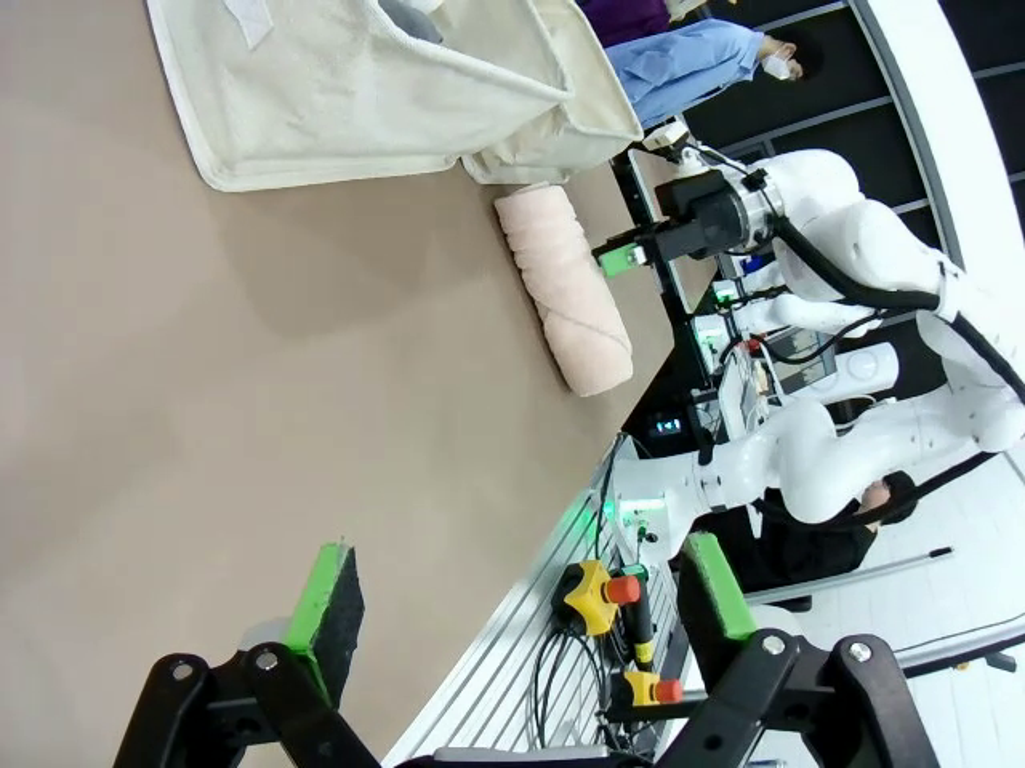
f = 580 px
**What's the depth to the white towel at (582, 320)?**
55.0 cm.

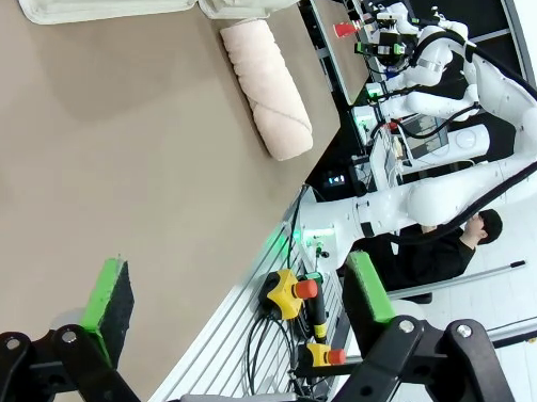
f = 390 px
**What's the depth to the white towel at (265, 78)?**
54.4 cm.

